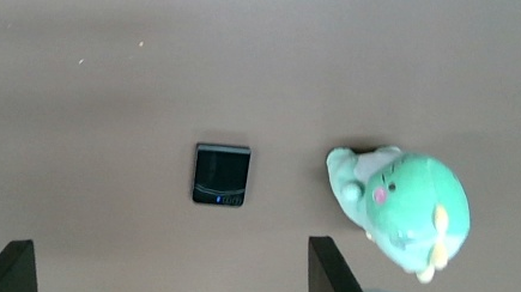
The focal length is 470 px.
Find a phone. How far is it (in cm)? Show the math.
Pixel: (223, 176)
Edge pixels: (218, 205), (223, 144)
Size in pixels = √((223 − 218)² + (205 − 144)²) = 61 px
Physical size ≈ 8.7 cm
Distance = focal length × physical size ÷ size in pixels = 470 × 8.7 ÷ 61 = 67.0 cm
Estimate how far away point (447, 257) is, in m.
0.471
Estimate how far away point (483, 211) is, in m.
0.657
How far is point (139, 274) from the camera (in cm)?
65.9
